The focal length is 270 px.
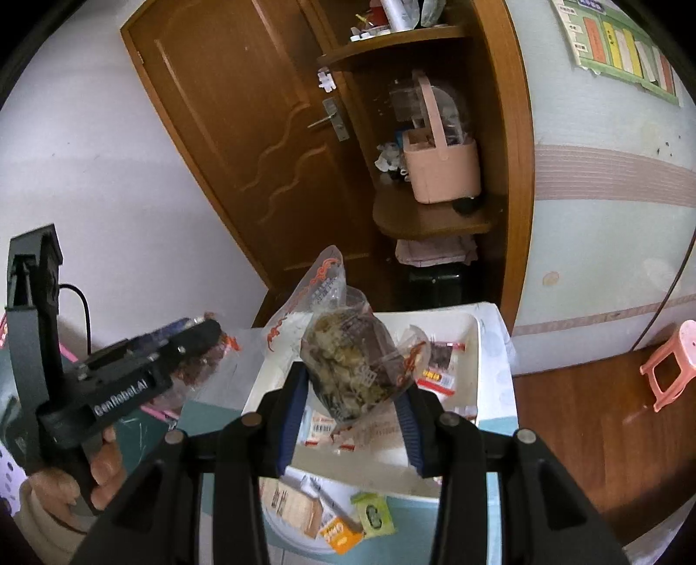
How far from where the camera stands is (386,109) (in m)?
0.796

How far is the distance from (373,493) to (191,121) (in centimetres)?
147.5

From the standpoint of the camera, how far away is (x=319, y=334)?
103 mm

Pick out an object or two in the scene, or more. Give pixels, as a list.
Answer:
- pink stool [669, 366]

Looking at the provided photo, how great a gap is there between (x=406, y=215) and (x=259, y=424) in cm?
62.7

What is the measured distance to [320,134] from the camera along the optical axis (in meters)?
0.931

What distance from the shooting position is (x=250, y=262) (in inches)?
60.36

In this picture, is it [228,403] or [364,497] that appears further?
[228,403]

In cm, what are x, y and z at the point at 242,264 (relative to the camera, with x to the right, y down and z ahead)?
(-62.5, -20.5, 146.6)

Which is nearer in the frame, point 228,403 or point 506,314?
point 228,403

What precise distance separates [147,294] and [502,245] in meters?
1.238

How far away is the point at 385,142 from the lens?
2.965 ft

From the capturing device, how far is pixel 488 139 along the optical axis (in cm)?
38.7

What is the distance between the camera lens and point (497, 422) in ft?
0.975

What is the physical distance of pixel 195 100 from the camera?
0.800m

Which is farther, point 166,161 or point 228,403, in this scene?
point 166,161

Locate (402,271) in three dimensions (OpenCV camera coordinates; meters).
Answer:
(0.290, -0.152, 1.422)

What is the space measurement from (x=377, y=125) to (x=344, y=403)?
1045mm
